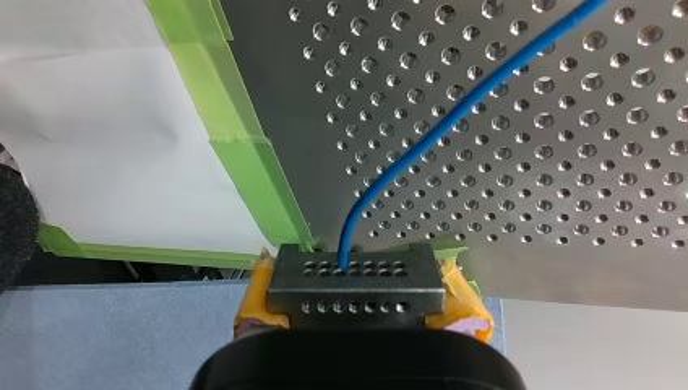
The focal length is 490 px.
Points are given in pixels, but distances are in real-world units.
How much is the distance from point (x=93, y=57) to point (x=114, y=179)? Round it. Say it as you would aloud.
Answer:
five inches
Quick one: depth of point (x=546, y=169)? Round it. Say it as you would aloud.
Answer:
ten inches
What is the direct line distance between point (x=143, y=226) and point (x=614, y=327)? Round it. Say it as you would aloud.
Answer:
sixteen inches
